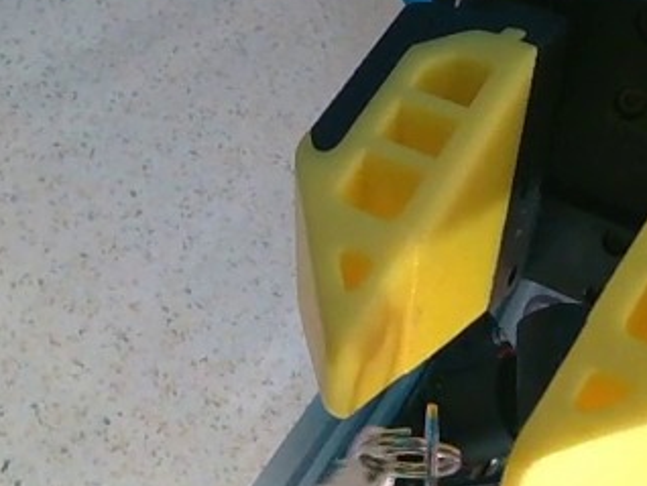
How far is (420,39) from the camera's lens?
134 mm

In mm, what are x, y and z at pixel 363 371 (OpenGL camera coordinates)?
(6, -18, -110)

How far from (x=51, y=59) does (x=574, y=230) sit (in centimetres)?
33.2

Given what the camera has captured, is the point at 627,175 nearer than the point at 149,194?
Yes

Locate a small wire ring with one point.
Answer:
(416, 460)

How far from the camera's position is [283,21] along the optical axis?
55.3 cm

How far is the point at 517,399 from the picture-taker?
462mm

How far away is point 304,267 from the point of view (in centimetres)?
11.6

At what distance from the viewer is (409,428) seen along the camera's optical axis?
50.5 centimetres

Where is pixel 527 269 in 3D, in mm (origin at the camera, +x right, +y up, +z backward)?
(46, -6, -174)

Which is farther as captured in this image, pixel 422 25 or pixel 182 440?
pixel 182 440

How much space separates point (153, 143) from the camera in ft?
1.462

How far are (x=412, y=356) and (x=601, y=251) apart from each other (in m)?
0.057

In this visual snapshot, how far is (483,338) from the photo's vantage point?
570 millimetres

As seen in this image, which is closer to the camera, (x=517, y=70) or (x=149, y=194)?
(x=517, y=70)

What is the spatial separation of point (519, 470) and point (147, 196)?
1.193 feet

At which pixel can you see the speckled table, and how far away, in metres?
(31,245), 0.381 metres

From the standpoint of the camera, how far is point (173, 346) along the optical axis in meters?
0.414

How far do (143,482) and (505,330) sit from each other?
1.023 feet
